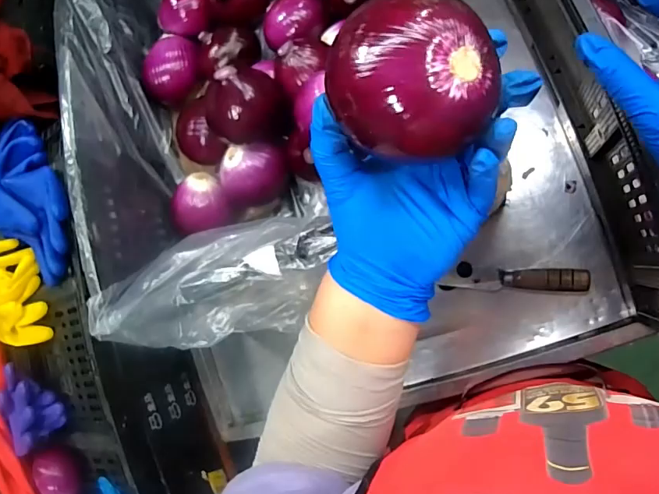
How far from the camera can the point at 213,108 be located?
479 millimetres

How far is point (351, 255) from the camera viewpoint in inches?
11.40

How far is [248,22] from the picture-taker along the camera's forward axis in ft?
1.891

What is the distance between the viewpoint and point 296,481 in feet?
1.002

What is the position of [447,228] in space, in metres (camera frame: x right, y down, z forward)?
(0.069, -0.011, 0.276)

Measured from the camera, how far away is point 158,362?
59.4 centimetres

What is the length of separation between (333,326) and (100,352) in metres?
0.348

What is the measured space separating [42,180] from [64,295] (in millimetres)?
140

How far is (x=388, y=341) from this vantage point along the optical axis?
0.306 m

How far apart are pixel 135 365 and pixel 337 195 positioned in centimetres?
41.6

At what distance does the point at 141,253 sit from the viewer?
1.699 feet

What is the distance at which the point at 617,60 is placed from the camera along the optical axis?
0.195 metres

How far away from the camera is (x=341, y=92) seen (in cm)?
22.1

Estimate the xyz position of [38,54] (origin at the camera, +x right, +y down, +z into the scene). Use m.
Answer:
(-0.382, -0.234, 0.492)

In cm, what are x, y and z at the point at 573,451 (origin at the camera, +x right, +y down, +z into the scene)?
(12.8, 11.3, 21.8)
